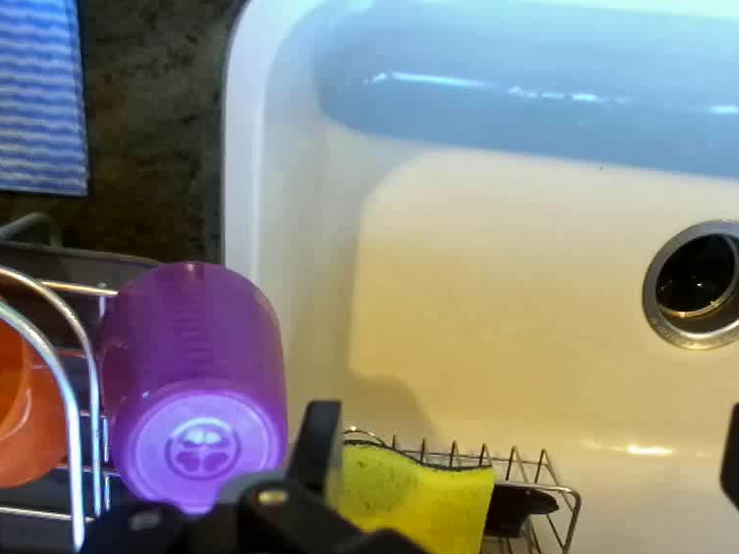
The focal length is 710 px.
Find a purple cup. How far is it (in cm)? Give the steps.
Location: (193, 351)
Endpoints: (102, 397), (284, 377)
Apparent size = sqrt((284 - 102)^2 + (397 - 377)^2) = 183 px
Physical size ≈ 6.4 cm
Distance = focal length * physical size / apparent size = 710 * 6.4 / 183 = 24.8 cm
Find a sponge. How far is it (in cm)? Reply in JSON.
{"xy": [417, 501], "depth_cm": 47.5}
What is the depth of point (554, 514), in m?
0.540
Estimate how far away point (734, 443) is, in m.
0.159
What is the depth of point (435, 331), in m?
0.603
